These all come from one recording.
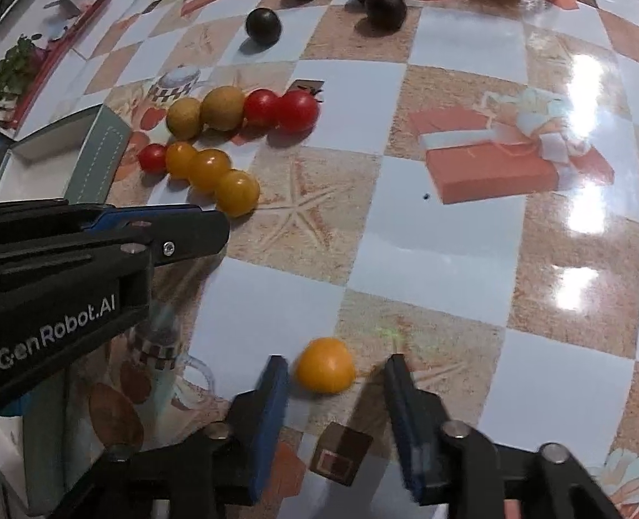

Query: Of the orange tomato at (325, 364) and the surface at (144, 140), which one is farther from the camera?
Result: surface at (144, 140)
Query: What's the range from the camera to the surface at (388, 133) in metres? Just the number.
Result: 0.153
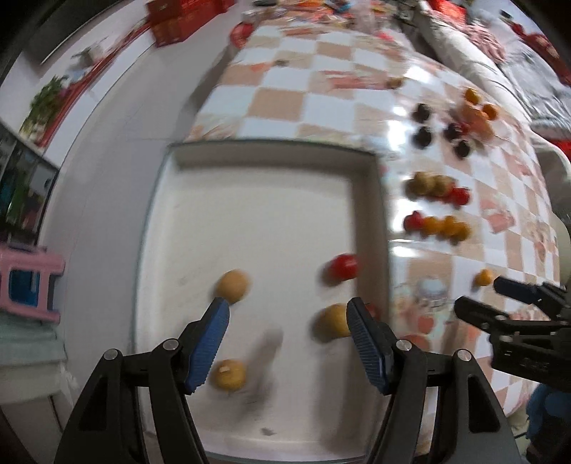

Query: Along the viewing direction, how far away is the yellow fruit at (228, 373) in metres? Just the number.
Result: 0.145
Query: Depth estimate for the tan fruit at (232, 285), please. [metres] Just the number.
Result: 0.163
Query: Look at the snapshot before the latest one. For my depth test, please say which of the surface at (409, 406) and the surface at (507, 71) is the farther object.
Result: surface at (507, 71)
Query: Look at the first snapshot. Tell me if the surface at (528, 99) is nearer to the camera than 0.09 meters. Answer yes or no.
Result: no
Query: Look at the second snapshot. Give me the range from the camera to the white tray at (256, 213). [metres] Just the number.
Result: 0.203
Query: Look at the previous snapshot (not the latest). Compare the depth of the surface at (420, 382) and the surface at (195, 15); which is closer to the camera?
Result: surface at (420, 382)
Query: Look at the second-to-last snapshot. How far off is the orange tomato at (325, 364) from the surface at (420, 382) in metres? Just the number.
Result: 0.039
